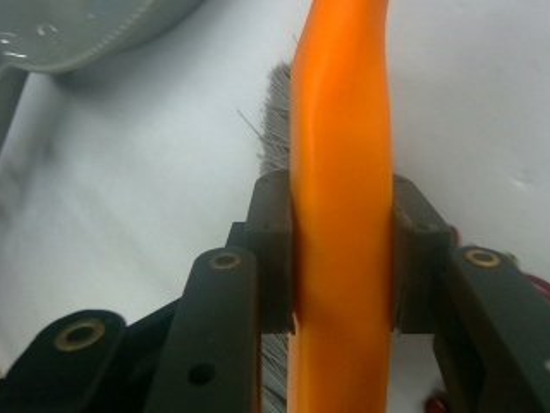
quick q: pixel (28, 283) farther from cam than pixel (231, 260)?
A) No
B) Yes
B
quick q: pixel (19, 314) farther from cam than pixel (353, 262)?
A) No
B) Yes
B
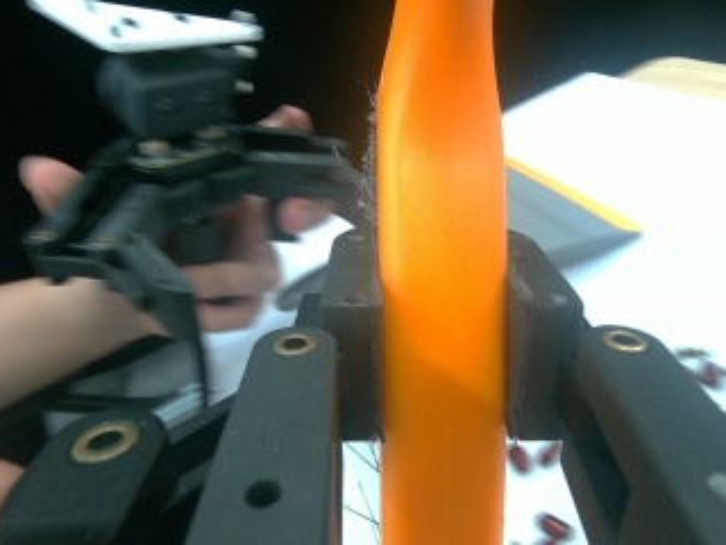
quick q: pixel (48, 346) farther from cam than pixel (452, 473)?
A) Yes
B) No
A
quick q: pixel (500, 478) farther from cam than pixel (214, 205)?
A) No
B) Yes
A
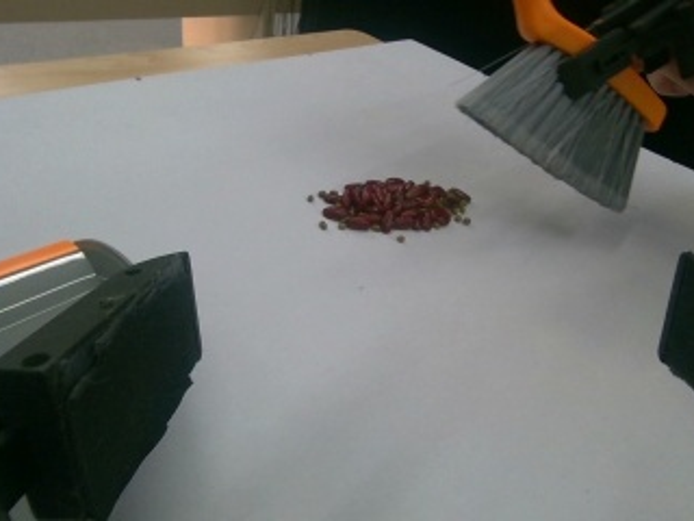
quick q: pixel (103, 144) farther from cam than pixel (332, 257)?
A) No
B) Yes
B
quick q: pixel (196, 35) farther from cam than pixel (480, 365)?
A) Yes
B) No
A
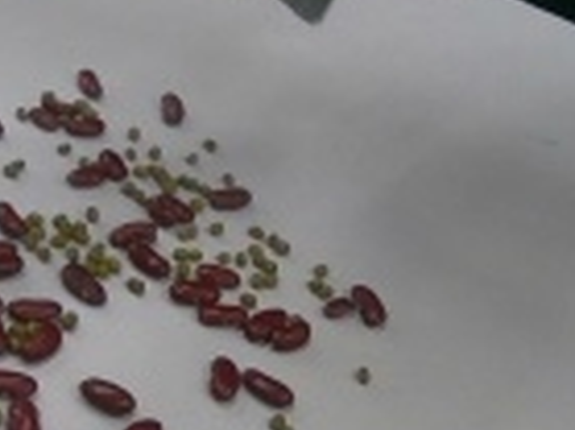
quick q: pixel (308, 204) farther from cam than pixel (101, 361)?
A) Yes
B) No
A
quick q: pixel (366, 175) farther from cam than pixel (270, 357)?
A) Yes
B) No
A
